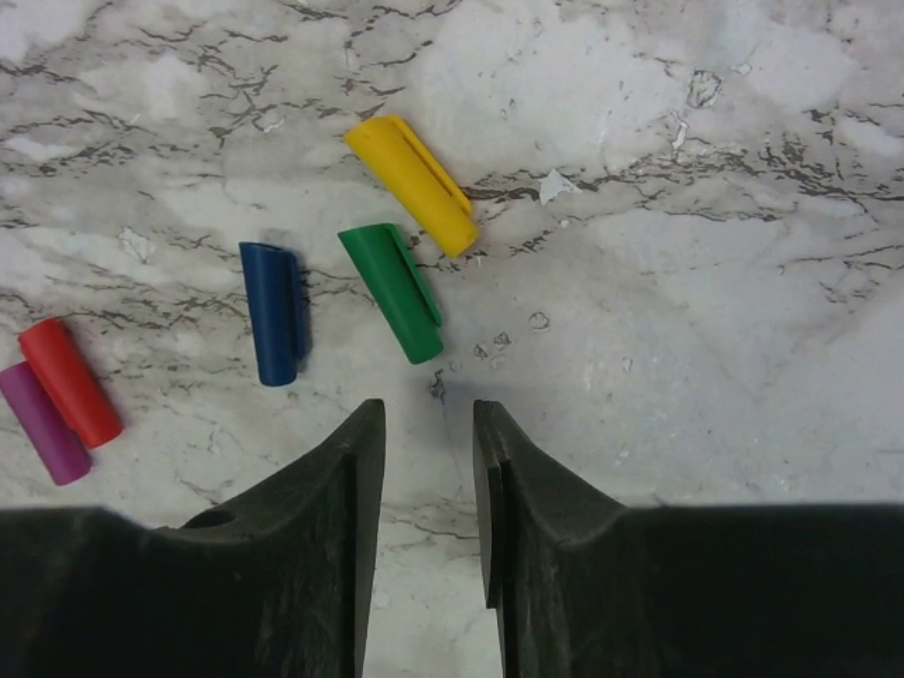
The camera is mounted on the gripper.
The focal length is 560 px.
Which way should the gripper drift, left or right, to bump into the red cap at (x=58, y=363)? left
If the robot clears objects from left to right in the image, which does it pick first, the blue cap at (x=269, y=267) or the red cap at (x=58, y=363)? the red cap
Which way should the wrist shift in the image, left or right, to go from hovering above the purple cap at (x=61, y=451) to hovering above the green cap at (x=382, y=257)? right
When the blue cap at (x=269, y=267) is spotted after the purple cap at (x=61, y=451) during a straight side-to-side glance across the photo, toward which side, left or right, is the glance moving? right
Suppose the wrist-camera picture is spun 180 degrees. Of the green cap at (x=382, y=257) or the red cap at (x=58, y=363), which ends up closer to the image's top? the red cap
